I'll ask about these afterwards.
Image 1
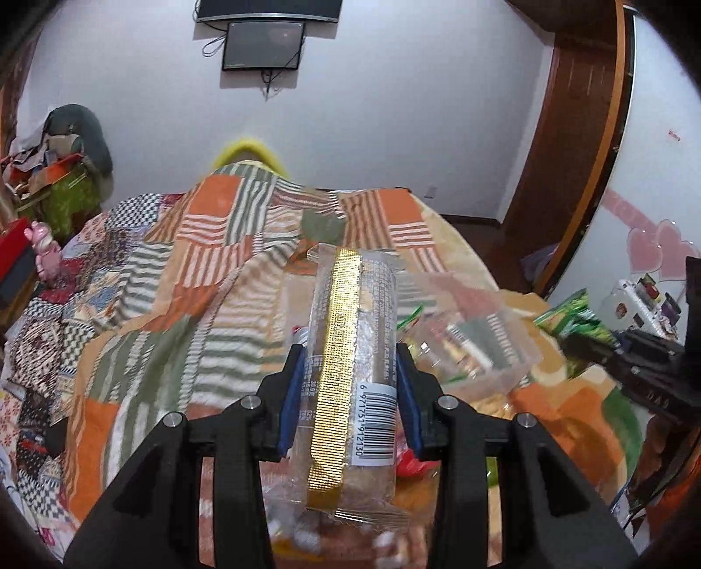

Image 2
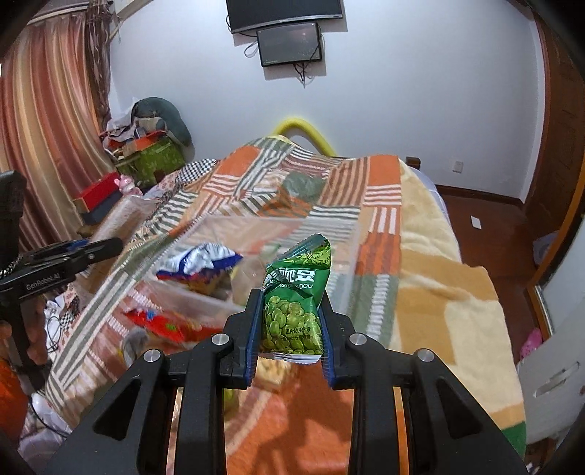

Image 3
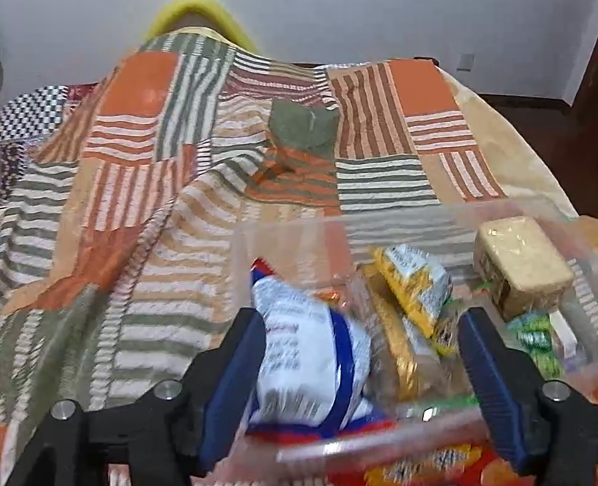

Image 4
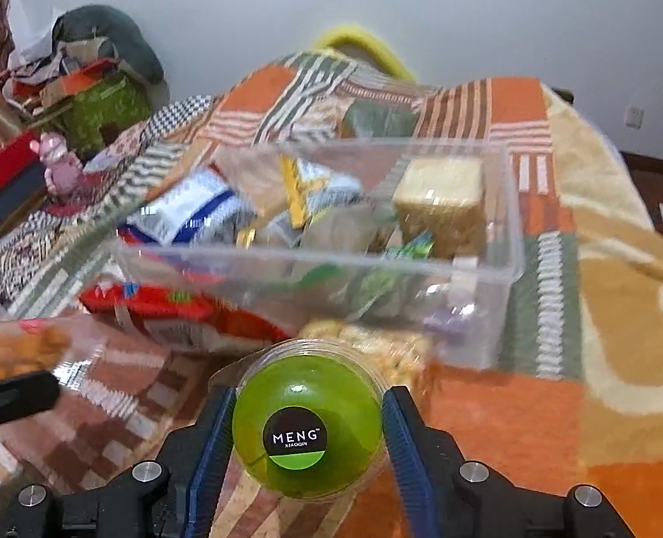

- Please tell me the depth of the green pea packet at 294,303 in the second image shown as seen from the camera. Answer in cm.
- About 9.8 centimeters
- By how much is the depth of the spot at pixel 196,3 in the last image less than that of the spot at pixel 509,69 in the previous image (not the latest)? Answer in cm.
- 32.6 centimeters
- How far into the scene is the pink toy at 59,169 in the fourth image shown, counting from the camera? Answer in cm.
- About 92.5 centimeters
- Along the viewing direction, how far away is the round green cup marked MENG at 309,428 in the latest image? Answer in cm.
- About 9.7 centimeters
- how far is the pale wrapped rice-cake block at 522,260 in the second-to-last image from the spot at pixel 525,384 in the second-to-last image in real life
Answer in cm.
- About 19.3 centimeters
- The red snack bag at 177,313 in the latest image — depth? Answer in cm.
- About 15.7 centimeters
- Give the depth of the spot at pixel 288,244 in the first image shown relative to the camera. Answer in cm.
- About 49.8 centimeters
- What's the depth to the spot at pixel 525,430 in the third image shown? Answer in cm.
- About 6.4 centimeters
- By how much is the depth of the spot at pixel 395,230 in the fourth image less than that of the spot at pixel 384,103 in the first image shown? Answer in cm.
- 106.2 centimeters
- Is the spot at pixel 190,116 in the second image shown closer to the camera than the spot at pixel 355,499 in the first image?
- No
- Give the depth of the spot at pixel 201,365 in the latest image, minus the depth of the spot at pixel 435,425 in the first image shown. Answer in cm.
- 16.7 centimeters
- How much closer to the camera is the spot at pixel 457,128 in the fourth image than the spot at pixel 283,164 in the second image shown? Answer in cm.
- 16.4 centimeters
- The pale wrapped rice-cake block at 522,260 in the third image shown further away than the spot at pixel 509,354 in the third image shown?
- Yes
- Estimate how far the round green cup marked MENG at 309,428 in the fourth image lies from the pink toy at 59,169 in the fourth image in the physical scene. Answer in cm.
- About 118.4 centimeters
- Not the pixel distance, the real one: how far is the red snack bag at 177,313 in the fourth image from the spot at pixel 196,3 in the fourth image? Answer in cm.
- About 173.6 centimeters
